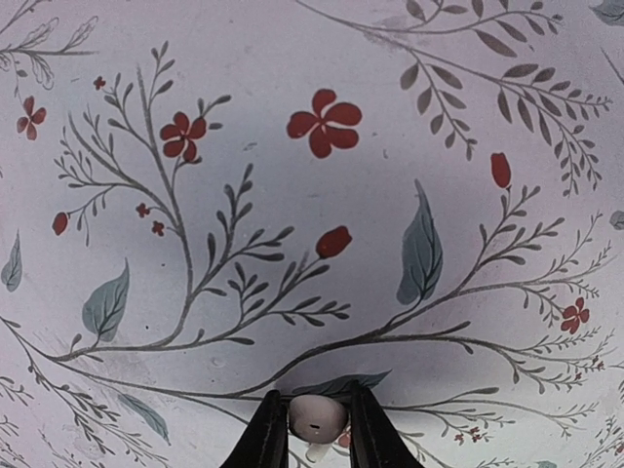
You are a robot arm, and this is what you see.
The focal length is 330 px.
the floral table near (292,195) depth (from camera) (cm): 8
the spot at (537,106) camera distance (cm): 7
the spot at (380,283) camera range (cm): 9
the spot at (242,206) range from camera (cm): 8
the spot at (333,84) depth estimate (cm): 7
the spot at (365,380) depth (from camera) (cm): 9
